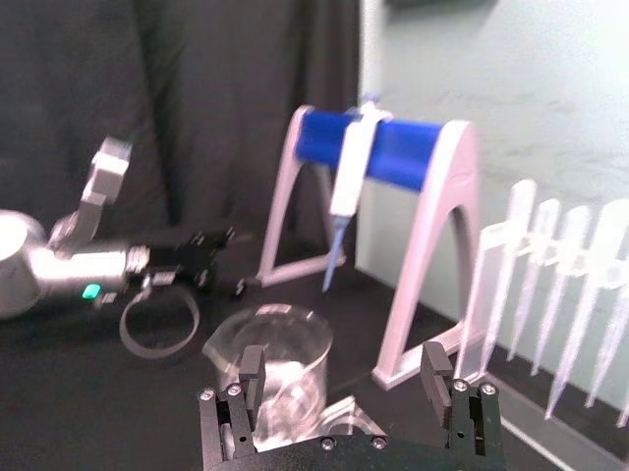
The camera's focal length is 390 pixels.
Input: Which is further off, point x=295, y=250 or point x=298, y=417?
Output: Point x=295, y=250.
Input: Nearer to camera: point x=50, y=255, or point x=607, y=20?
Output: Point x=50, y=255.
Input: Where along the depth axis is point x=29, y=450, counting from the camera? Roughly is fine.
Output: Approximately 14 inches.
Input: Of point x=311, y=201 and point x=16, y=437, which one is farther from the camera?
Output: Point x=311, y=201.
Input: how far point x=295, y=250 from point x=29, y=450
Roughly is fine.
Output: Approximately 20 inches.
